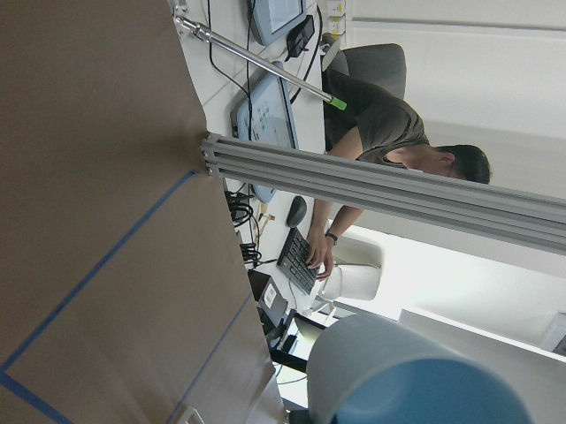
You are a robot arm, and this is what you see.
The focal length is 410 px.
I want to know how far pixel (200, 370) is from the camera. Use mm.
795 millimetres
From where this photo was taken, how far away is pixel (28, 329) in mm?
428 millimetres
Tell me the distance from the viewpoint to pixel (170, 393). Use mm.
718 millimetres
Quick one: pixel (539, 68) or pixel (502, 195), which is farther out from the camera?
pixel (539, 68)
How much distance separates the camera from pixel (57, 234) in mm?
434 millimetres
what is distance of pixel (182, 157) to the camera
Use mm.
589 millimetres
